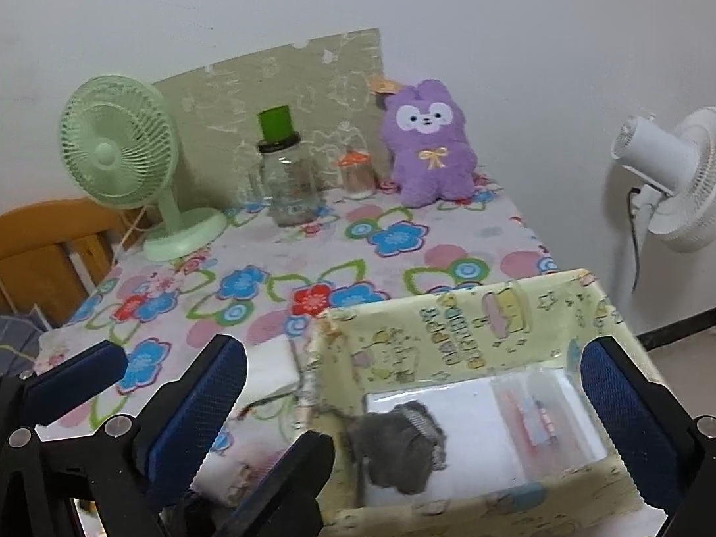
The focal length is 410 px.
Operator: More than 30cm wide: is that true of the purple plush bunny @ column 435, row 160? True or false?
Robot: false
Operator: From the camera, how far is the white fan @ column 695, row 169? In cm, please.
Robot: 58.8cm.
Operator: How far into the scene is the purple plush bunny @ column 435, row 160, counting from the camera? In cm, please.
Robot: Maybe 61.3cm.
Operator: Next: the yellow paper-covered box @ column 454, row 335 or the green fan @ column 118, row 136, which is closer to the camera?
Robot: Pretty sure it's the yellow paper-covered box.
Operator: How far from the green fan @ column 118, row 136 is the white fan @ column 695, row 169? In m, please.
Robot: They're about 0.928m apart.
